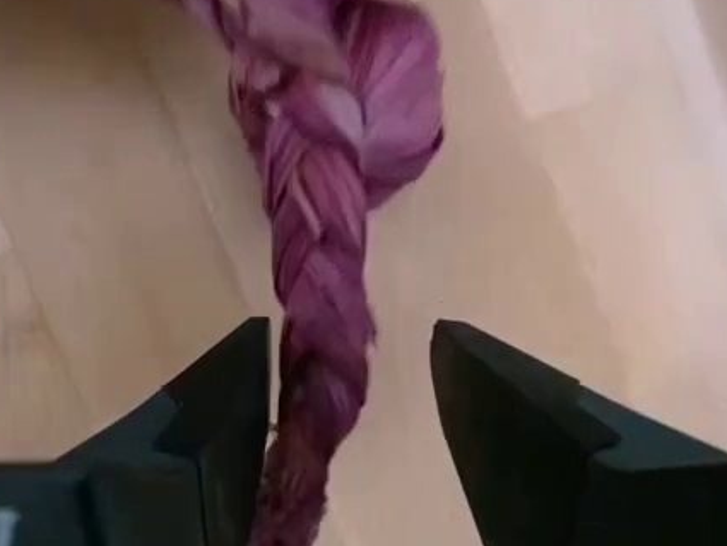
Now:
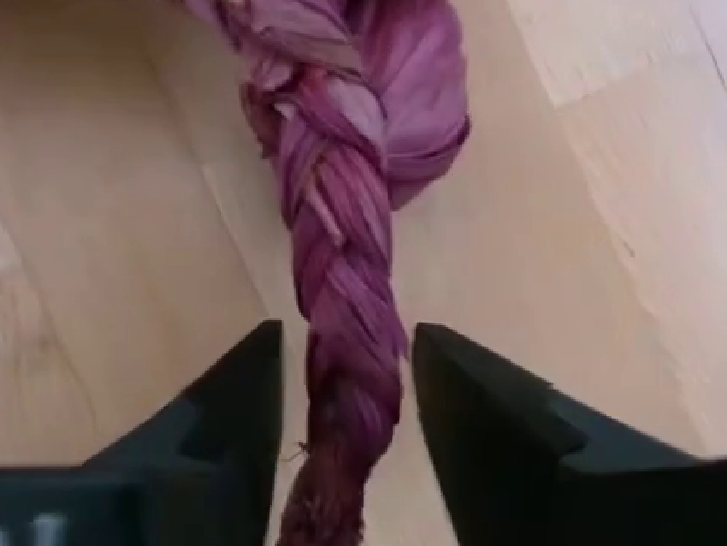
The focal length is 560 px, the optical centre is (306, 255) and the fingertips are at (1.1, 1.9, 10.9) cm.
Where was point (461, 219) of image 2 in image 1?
[435, 223]
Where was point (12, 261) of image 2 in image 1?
[3, 246]
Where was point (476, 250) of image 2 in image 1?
[447, 251]
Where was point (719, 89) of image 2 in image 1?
[681, 108]
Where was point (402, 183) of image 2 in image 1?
[379, 185]
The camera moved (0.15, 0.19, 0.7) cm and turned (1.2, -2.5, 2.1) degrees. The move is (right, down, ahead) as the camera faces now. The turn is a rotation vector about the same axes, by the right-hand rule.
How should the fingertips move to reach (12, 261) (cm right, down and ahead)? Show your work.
Match in image 1: (3, 246)
Lens distortion: small
With the camera's turn undone = (3, 246) rotated by (-1.2, 2.5, -2.1) degrees = (34, 268)
Shift in x = 34 − 12 = 22 px
Pixels from centre = 34 − 306 = -272 px
Depth = (focal length × move right − pixels from centre × move ahead) / shift = (560 × 0.15 − (-272) × 0.7) / 22 = (84 − (-190.4)) / 22 = 274.4 / 22 = 12.5 cm
Right of the camera = (x − centre x) × depth / focal length = (12 − 306) × 12.5 / 560 = -6.6 cm
Down from the camera = (y − centre y) × depth / focal length = (261 − 255) × 12.5 / 560 = 0.1 cm
Offset = (right, down, depth) − fingertips = (-6.6, 0.1, 12.5) − (1.1, 1.9, 10.9) = (-7.7, -1.8, 1.6) cm
Between the fingers? no
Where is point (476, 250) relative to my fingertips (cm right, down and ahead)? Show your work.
Match in image 1: (447, 251)
Lens distortion: small
With the camera's turn undone = (447, 251) rotated by (-1.2, 2.5, -2.1) degrees = (473, 257)
Shift in y = 257 − 250 = 7 px, too small to triangulate
Depth ≈ 14.6 cm
Right of the camera = (x − centre x) × depth / focal length = (476 − 306) × 14.6 / 560 = 4.4 cm
Down from the camera = (y − centre y) × depth / focal length = (250 − 255) × 14.6 / 560 = -0.1 cm
Offset = (right, down, depth) − fingertips = (4.4, -0.1, 14.6) − (1.1, 1.9, 10.9) = (3.3, -2.0, 3.7) cm
Between the fingers? no
